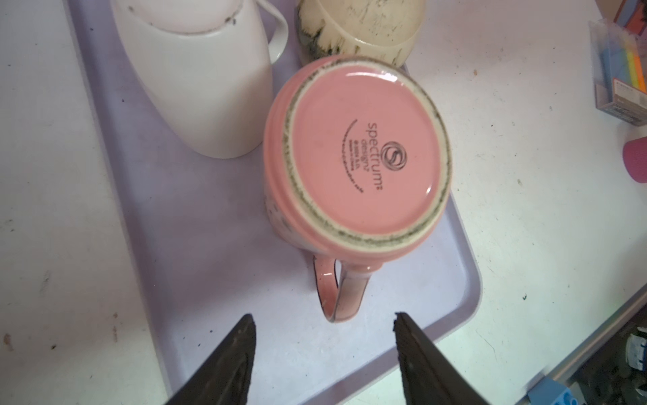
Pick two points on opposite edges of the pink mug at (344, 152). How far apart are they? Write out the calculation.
Actual span ≈ 8.0 cm
Opposite edges: (297, 71), (405, 254)
Span in the image = √((405 - 297)² + (254 - 71)²) = 212 px
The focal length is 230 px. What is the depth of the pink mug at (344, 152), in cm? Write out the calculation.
Distance from the camera = focal length × actual span / span in the image = 230 × 8.0 / 212 = 8.7 cm
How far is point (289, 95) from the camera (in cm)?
8.6
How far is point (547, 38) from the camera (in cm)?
32.6
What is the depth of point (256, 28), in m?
0.11
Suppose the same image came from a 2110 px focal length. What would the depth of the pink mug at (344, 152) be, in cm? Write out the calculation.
Distance from the camera = focal length × actual span / span in the image = 2110 × 8.0 / 212 = 79.6 cm
